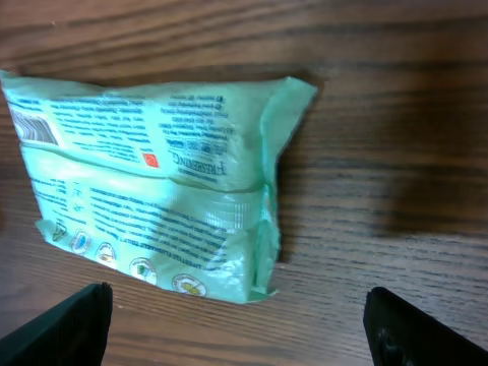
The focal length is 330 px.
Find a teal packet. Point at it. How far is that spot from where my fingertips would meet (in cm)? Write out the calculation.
Where the fingertips would meet: at (239, 302), depth ≈ 9.5 cm
Teal packet: at (151, 157), depth ≈ 10.5 cm
Ahead = object depth − fingertip depth = 10.5 − 9.5 = 1.0 cm
Right of the fingertips ≈ -2.8 cm
Down from the fingertips ≈ -4.3 cm
Distance = √(ahead² + right² + down²) = √(1.0² + (-2.8)² + (-4.3)²) = 5.2 cm
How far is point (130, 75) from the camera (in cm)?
12.2
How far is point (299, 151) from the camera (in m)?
0.108
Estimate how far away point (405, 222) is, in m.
0.104
